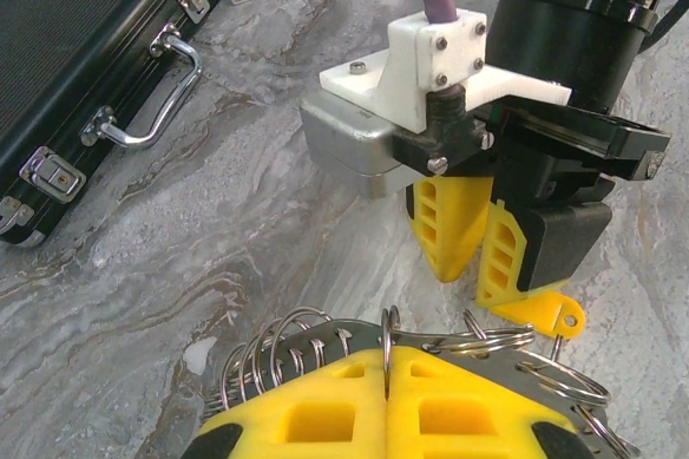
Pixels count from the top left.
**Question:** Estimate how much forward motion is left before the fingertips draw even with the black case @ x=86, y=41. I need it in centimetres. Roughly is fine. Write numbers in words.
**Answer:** Thirty centimetres

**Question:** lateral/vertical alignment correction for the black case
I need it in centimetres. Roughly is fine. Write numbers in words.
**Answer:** Left by twenty-three centimetres, up by three centimetres

